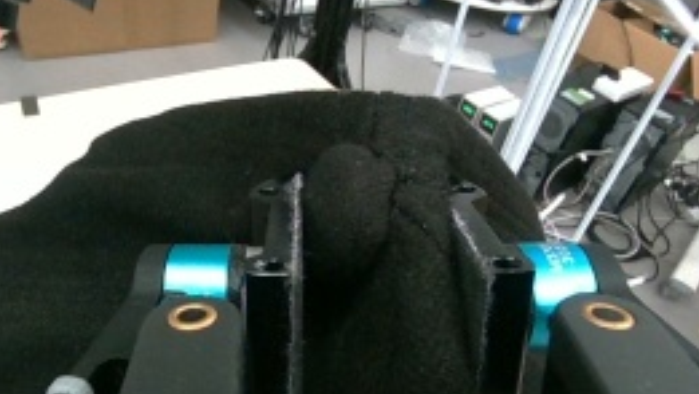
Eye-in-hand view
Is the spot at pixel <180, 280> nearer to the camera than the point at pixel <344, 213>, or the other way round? spot at pixel <180, 280>
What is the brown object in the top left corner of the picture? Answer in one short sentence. It is a cardboard box.
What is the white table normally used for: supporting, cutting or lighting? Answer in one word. Supporting
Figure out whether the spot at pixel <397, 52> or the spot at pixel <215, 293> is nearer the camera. spot at pixel <215, 293>
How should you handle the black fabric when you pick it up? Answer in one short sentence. Pinch a raised fold between your fingers and lift slowly so it doesn't slip or snag.
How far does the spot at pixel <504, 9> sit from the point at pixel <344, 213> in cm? 300.2
